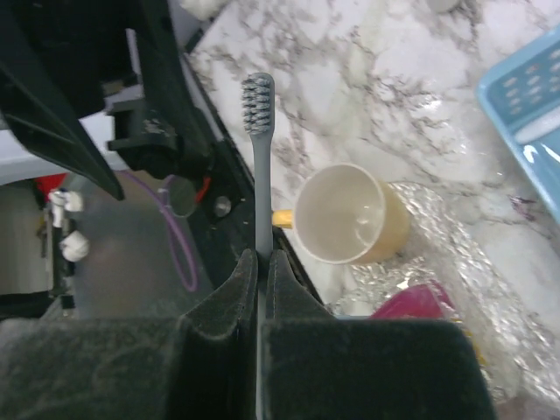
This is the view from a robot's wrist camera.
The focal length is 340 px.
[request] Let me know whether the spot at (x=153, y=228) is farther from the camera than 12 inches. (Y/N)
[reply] Y
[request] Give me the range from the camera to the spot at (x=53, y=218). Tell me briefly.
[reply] The z-distance from the camera to the spot at (x=53, y=218) is 790 millimeters.
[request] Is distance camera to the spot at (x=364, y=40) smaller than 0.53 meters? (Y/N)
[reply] Y
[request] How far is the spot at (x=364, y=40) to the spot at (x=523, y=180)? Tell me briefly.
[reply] Going straight from the spot at (x=364, y=40) to the spot at (x=523, y=180) covers 233 millimeters.
